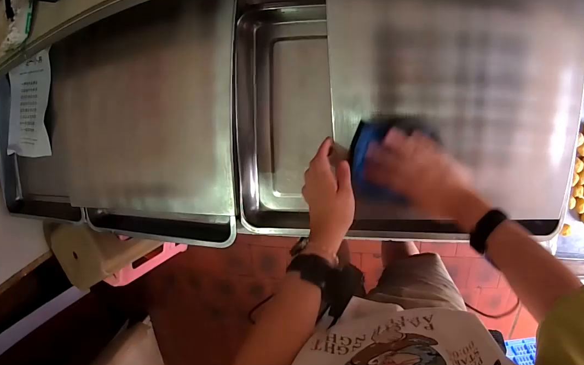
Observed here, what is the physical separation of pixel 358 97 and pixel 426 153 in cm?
12.7

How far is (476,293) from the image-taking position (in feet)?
3.938

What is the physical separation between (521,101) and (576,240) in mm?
505

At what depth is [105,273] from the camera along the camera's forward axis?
917 mm

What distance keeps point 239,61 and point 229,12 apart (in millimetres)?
105

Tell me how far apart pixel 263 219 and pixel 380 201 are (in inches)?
8.91

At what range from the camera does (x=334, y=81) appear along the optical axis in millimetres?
468

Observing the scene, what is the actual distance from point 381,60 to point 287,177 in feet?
0.892

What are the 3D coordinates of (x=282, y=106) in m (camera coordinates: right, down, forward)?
(-0.020, -0.134, 0.582)

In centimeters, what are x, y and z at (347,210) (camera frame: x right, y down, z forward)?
(7.3, 3.7, 44.3)

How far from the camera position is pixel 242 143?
0.580m

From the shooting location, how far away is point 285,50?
55.6 cm

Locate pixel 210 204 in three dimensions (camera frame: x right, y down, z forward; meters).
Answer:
(-0.136, 0.034, 0.545)

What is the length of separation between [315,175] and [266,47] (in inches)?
10.03

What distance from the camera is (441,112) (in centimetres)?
43.7

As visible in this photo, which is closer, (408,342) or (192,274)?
(408,342)

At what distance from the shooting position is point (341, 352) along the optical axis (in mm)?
332

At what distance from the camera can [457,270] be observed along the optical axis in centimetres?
123.4

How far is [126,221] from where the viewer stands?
0.675 m
